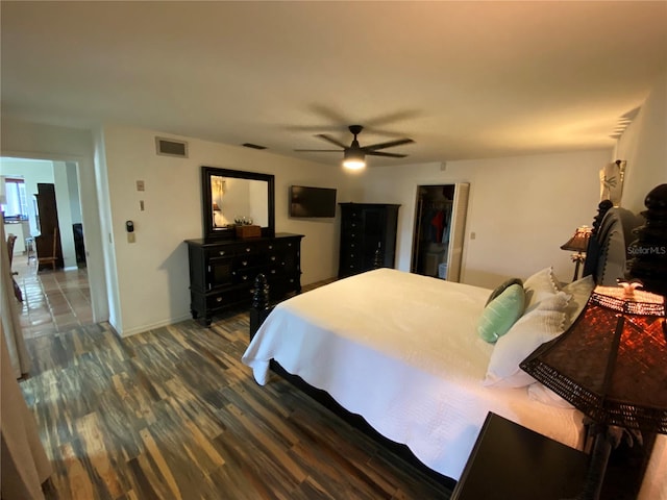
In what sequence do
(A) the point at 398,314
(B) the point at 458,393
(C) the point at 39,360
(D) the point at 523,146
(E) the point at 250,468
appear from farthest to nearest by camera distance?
(D) the point at 523,146 → (C) the point at 39,360 → (A) the point at 398,314 → (E) the point at 250,468 → (B) the point at 458,393

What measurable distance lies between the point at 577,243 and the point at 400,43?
2614 millimetres

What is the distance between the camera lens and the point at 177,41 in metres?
1.32

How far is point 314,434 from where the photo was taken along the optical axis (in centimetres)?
190

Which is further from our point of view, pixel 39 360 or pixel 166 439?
pixel 39 360

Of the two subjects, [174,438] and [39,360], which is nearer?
[174,438]

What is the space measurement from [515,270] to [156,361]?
15.1ft

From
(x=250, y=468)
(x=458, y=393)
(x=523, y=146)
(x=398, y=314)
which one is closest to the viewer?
(x=458, y=393)

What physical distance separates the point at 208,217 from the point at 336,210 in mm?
2500

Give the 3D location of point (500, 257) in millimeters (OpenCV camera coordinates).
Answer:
(2490, 116, 4199)

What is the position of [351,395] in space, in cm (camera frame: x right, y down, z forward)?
(11, 91, 176)

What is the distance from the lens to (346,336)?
6.05ft

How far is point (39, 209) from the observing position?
18.4 ft

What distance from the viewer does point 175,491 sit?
5.00ft

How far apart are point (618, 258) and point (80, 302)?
19.0ft

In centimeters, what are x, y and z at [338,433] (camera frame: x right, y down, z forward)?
(3, 125, 192)

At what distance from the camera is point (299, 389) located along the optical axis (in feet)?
7.23

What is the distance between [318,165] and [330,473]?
14.3ft

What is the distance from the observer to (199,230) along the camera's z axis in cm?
358

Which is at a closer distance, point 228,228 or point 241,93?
point 241,93

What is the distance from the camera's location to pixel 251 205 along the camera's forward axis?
159 inches

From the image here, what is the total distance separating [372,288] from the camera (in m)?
2.80

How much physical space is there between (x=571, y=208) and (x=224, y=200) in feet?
14.7
